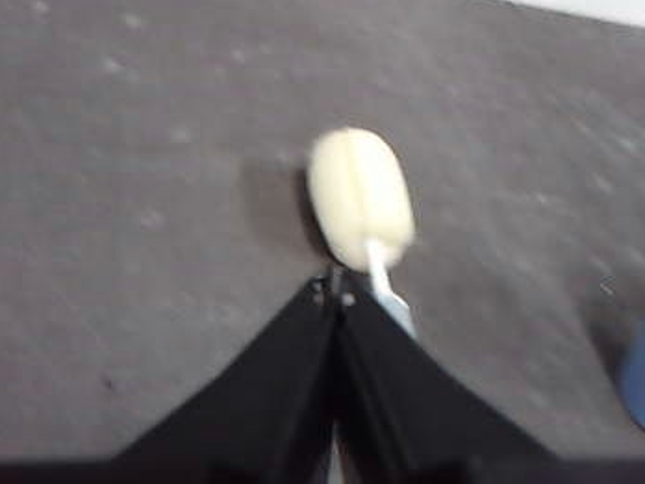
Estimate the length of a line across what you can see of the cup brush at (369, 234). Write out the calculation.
Real size ≈ 4.9 cm
Edge pixels: (326, 245), (414, 223)
Apparent size = sqrt((414 - 326)^2 + (245 - 223)^2) = 91 px
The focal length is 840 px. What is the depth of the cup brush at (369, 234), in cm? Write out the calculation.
Distance from the camera = focal length * real size / apparent size = 840 * 4.9 / 91 = 45.2 cm
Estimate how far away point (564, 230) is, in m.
0.56
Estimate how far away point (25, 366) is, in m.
0.34
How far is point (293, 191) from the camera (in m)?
0.50
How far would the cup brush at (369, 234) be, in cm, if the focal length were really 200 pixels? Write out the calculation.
Distance from the camera = focal length * real size / apparent size = 200 * 4.9 / 91 = 10.8 cm
